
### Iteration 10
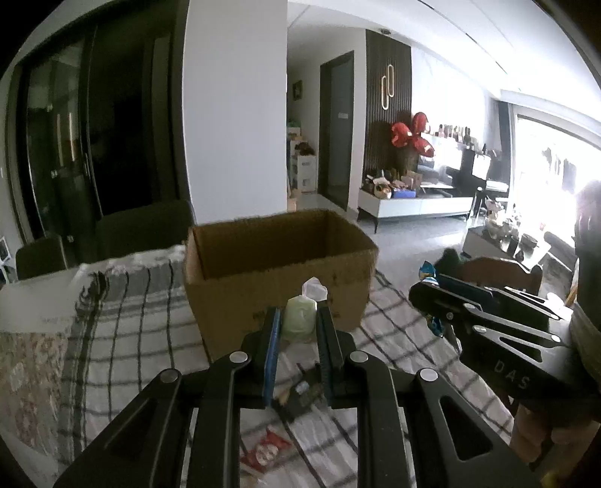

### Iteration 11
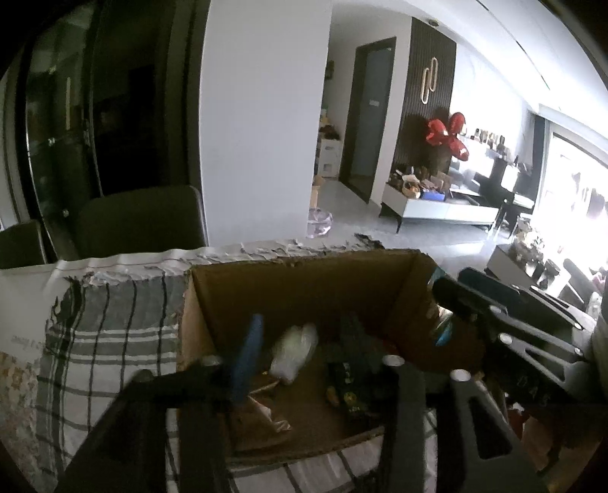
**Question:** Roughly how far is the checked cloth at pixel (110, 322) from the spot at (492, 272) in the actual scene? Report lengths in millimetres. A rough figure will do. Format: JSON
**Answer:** {"value_mm": 2167}

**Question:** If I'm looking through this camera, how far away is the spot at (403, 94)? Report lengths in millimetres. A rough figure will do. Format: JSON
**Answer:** {"value_mm": 1674}

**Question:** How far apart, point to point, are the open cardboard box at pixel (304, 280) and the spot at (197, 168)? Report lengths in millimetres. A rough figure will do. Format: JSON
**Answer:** {"value_mm": 1067}

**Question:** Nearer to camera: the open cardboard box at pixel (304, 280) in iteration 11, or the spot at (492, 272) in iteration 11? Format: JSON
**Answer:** {"value": "open cardboard box at pixel (304, 280) in iteration 11"}

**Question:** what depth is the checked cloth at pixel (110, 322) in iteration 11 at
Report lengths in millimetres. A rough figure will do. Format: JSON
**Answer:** {"value_mm": 269}

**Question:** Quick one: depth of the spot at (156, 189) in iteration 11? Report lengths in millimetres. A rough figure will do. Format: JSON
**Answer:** {"value_mm": 448}

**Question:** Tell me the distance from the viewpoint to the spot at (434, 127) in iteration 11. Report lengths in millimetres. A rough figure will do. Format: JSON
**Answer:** {"value_mm": 1789}

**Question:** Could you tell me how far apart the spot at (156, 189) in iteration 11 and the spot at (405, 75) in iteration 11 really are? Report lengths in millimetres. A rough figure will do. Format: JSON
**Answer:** {"value_mm": 2362}

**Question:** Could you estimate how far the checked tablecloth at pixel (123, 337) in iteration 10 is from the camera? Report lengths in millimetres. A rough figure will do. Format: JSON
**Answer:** {"value_mm": 304}

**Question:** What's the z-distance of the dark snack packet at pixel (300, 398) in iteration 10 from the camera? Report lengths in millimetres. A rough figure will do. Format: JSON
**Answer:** {"value_mm": 243}

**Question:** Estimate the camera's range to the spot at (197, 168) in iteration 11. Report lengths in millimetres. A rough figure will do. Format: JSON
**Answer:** {"value_mm": 1016}

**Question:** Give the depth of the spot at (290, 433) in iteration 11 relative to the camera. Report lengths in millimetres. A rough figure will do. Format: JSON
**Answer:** {"value_mm": 186}

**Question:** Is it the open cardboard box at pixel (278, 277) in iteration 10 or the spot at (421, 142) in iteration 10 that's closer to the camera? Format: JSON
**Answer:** {"value": "open cardboard box at pixel (278, 277) in iteration 10"}

